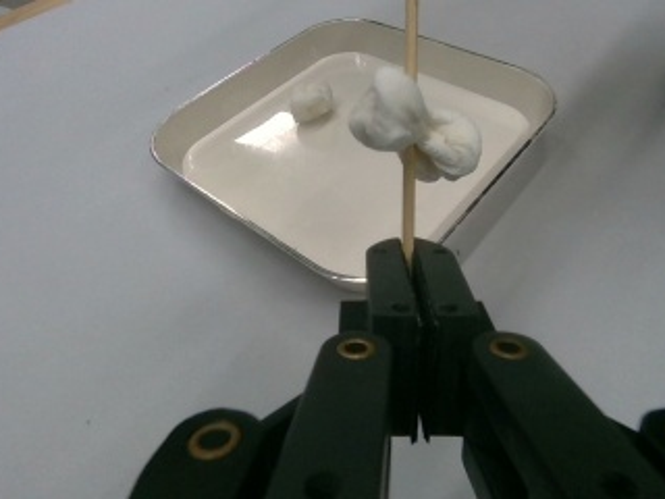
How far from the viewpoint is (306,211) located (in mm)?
197

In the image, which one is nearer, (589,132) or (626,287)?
(626,287)

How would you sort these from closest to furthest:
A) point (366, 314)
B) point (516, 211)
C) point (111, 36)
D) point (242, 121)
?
point (366, 314) < point (516, 211) < point (242, 121) < point (111, 36)

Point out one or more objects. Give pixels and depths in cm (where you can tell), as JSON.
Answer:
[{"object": "white square tray", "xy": [163, 146], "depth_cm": 21.7}, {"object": "thin wooden skewer", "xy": [408, 196]}]

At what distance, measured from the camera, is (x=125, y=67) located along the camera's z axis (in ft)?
0.974

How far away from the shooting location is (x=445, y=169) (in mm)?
103

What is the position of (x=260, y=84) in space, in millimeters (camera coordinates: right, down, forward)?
(-39, -91, 250)

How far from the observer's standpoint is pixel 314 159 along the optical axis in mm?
217

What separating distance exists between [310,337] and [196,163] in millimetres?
114

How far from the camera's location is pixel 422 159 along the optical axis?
10.8 centimetres

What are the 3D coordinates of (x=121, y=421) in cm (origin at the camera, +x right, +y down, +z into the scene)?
(-6.9, 5.6, 15.1)

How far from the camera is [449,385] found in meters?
0.075

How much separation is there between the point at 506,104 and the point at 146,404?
0.209m

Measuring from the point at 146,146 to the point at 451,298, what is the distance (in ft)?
0.688

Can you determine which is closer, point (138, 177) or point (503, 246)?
point (503, 246)

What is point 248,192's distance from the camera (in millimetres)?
208

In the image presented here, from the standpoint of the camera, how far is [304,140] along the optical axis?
226mm

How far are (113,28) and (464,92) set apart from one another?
0.856 feet
